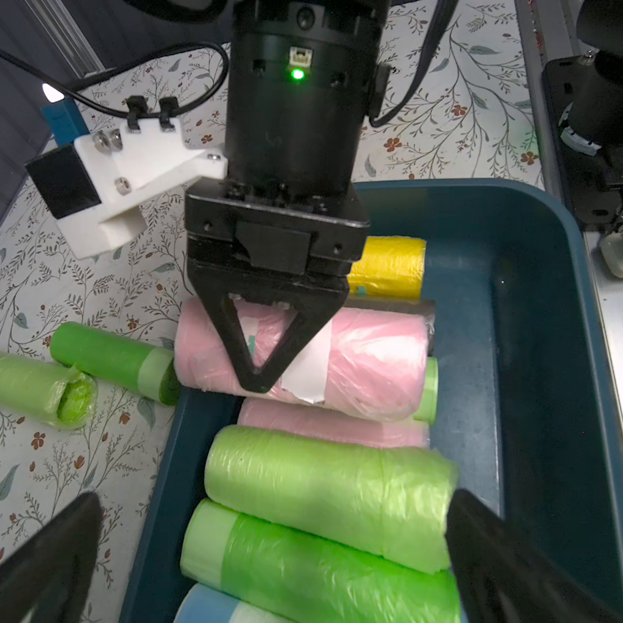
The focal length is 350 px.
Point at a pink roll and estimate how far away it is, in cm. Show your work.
Location: (303, 420)
Edges: (239, 413), (429, 437)
Apparent size = √((429 − 239)² + (437 − 413)²) = 192 px
Physical size ≈ 12.7 cm
Distance from the camera = focal length × physical size / apparent size = 350 × 12.7 / 192 = 23.2 cm
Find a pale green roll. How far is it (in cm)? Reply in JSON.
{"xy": [289, 572], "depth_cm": 18.2}
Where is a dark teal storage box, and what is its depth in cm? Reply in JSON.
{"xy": [525, 427], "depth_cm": 23.6}
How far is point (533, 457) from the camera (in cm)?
22.5
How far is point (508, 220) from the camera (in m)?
0.264
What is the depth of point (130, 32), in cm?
63.3
